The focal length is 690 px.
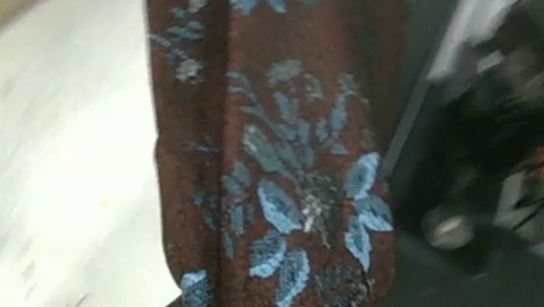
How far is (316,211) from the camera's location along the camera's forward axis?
8.7 centimetres

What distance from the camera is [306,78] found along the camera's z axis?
0.303ft

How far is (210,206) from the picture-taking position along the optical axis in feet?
0.290

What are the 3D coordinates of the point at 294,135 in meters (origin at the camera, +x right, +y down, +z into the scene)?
(0.003, -0.002, 0.089)

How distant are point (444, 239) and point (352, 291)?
1.187ft

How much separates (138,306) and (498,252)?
24.0 centimetres

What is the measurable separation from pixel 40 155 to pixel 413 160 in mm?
234

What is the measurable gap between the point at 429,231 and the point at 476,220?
0.040 m

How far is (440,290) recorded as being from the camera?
1.357 ft

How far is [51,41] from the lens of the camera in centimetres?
39.8

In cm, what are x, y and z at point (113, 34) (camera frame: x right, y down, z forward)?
(-9.5, -7.2, 41.8)

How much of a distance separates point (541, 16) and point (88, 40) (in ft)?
0.845

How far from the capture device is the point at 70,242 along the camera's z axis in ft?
1.129

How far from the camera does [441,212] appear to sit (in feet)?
1.441

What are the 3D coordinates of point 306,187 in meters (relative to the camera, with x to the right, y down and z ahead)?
(0.005, 0.004, 0.088)

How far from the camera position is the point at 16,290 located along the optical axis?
323 mm

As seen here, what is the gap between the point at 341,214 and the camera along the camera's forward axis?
89mm
